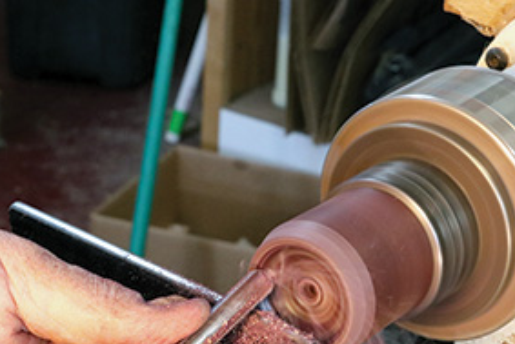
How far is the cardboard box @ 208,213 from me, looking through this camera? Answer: 2.13 m
